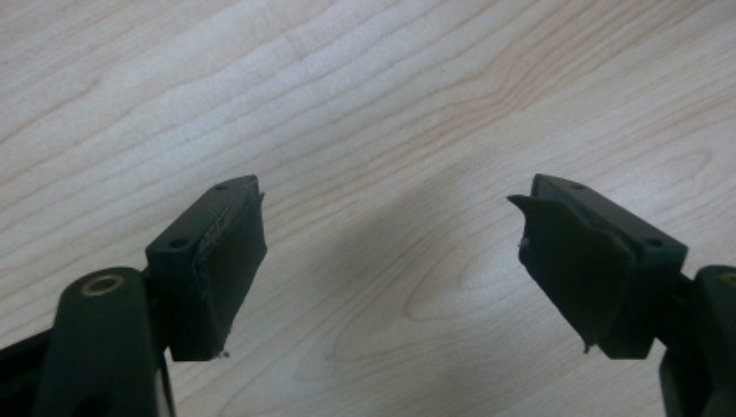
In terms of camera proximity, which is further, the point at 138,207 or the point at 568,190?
the point at 138,207

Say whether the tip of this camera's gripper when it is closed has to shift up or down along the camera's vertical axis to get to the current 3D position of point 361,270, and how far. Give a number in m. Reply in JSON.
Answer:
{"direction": "down", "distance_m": 0.027}

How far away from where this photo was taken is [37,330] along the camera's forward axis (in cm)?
13.5

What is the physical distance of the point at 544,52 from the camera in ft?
0.455

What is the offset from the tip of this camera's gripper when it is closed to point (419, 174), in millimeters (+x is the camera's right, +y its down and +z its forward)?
(14, -8, 30)

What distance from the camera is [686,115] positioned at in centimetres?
13.8

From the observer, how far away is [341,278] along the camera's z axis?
0.446 feet

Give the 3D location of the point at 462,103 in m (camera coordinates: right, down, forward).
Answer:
(0.035, -0.039, 0.138)

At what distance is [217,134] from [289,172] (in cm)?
3.0

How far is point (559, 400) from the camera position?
0.135m

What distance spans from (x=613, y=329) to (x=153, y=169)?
0.147 metres

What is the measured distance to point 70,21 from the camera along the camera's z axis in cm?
13.8

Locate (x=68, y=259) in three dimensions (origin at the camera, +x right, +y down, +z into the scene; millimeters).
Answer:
(-109, 19, 136)

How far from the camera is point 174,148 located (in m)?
0.137

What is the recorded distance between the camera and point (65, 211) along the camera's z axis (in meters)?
0.136

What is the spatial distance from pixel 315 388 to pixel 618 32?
172 mm

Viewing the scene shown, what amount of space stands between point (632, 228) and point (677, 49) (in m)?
0.109

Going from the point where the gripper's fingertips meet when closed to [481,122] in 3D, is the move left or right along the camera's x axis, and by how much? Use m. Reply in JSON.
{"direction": "right", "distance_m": 0.037}

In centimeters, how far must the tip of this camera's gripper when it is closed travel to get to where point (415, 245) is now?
3.6

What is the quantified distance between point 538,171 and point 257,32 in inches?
4.54

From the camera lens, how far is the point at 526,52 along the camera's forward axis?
13.9 cm

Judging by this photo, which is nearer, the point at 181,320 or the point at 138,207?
the point at 181,320

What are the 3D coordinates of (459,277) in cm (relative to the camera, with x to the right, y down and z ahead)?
(3.3, 2.5, 13.6)

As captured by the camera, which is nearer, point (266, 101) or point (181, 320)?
point (181, 320)

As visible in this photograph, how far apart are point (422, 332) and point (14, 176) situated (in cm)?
15.9
